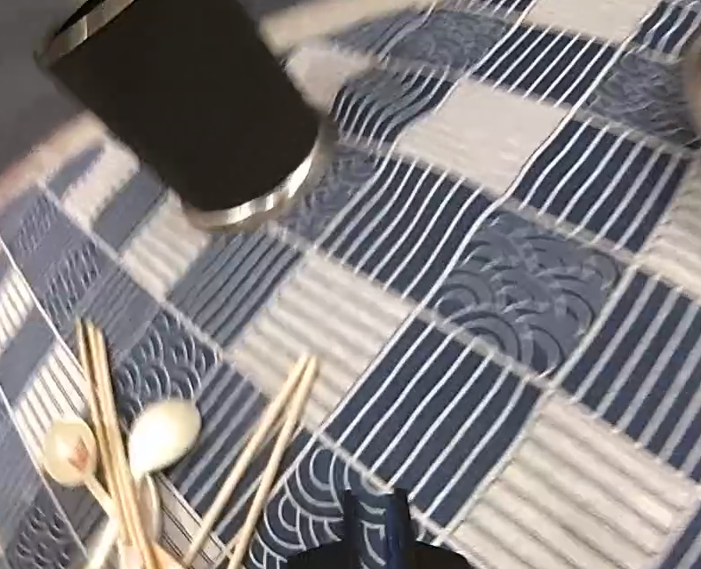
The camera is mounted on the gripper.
[request] I'd like the distance from the camera to the spoons seen at (163, 434).
[reply] Around 26.8 centimeters.
[request] From the camera, how far is the black cup seen at (189, 92)?
[reply] Around 26.0 centimeters.
[request] I want to know how far the surface at (258, 460) is from the camera.
[reply] Around 25.2 centimeters.
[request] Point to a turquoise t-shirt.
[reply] Not in frame.
